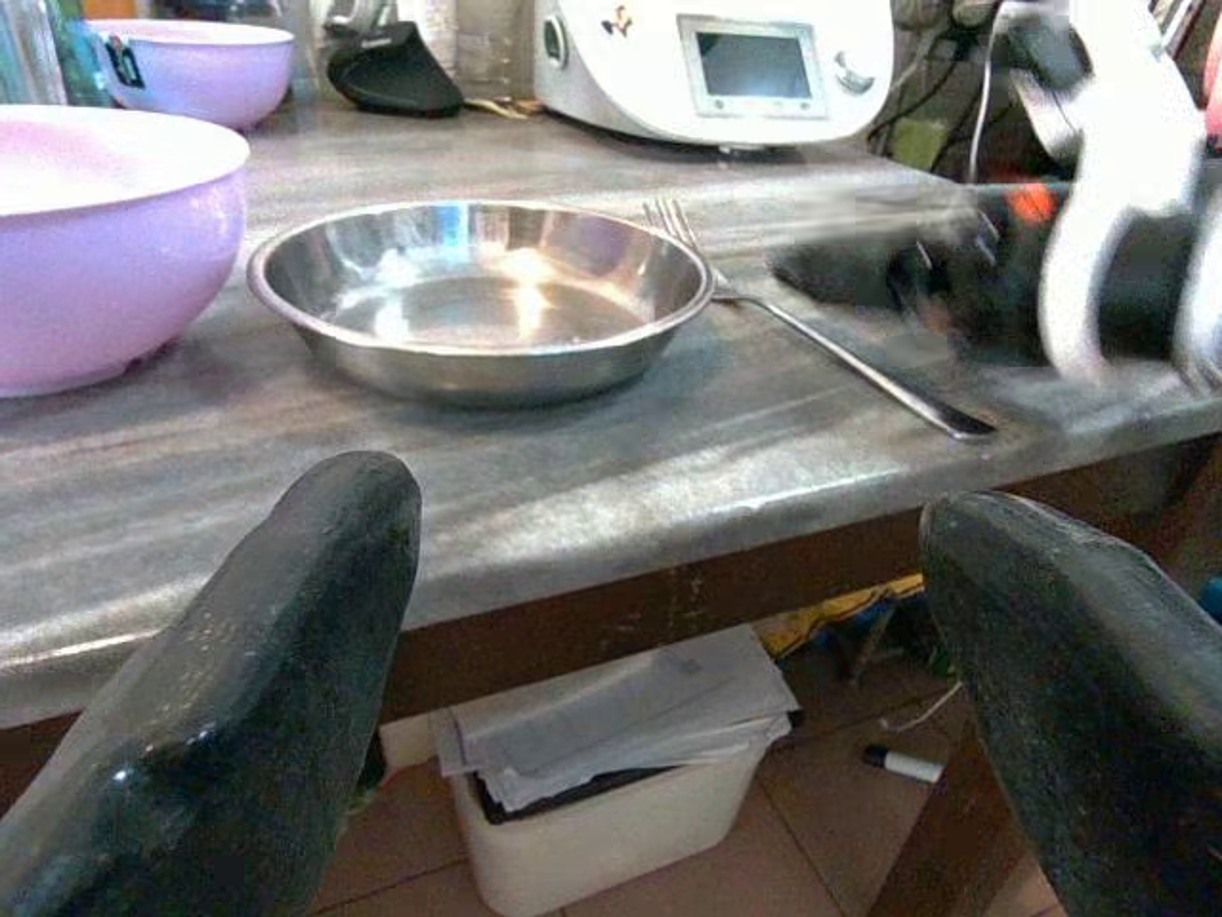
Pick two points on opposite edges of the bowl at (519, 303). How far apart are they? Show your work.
Physical size ≈ 13.7 cm
Opposite edges: (264, 303), (707, 303)
Apparent size = 707 - 264 = 443 px
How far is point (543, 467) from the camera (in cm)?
22.1
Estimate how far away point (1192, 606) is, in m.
0.068
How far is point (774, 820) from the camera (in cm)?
92.3
